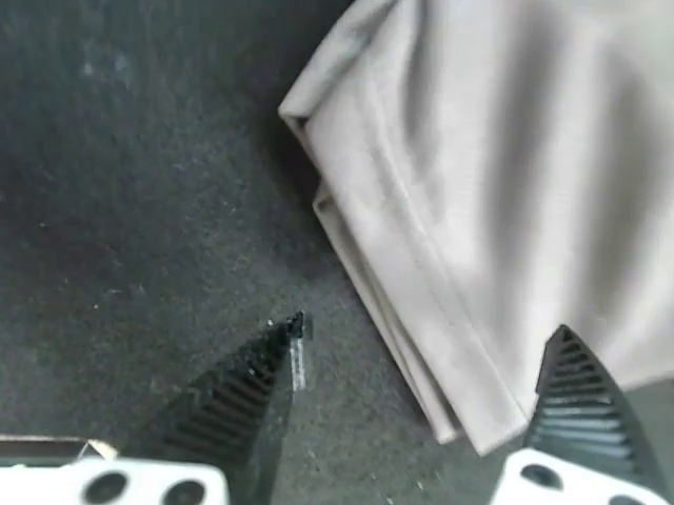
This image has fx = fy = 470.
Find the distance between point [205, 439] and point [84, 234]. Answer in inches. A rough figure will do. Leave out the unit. 3
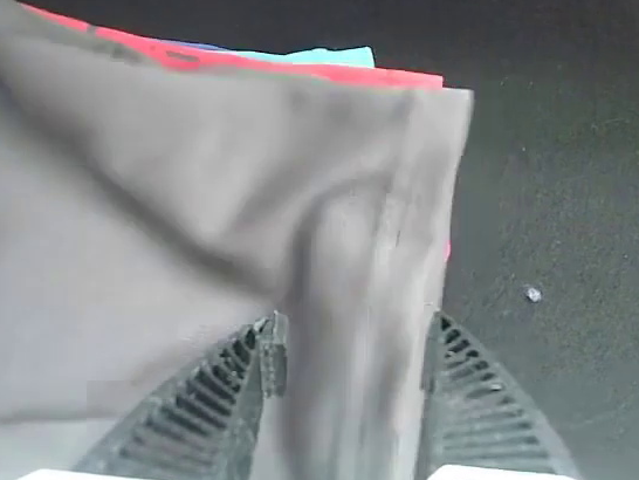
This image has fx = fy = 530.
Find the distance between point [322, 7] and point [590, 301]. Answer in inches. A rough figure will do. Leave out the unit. 8
